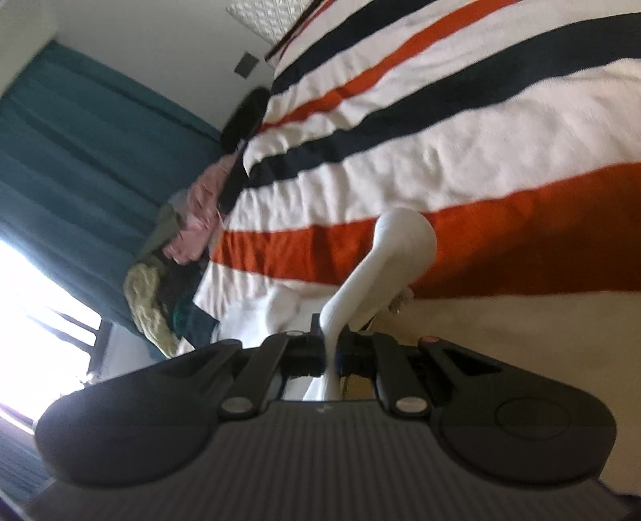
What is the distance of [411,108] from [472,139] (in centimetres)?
12.7

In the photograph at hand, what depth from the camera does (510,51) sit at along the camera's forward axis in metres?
0.226

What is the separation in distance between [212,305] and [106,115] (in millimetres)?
1740

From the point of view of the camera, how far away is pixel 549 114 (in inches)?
6.92

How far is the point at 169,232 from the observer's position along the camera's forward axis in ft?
4.396

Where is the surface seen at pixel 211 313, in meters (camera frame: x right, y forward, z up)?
(-0.242, 0.582, -0.131)

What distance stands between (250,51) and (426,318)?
1.462 meters

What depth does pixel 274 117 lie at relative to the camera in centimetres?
78.6

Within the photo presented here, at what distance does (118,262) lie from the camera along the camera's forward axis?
4.575 feet

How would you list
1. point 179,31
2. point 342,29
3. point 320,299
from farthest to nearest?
point 179,31 → point 342,29 → point 320,299

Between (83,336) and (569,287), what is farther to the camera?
(83,336)

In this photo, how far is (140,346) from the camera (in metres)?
1.465

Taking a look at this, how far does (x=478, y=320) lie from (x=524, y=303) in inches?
1.37

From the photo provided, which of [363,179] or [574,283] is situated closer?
[574,283]

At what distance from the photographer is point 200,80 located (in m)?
1.444

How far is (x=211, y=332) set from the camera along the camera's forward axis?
549mm

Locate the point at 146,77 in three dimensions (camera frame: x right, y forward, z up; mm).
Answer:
(-1192, 1455, 1134)

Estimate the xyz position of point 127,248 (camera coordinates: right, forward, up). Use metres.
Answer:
(-1.149, 1.439, 0.010)

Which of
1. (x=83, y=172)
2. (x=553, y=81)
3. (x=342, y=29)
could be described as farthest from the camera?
(x=83, y=172)

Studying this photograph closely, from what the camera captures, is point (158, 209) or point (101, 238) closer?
point (101, 238)

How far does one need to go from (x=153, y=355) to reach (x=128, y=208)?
33.89 inches

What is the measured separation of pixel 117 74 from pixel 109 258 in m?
1.283

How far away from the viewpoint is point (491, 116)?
9.14 inches
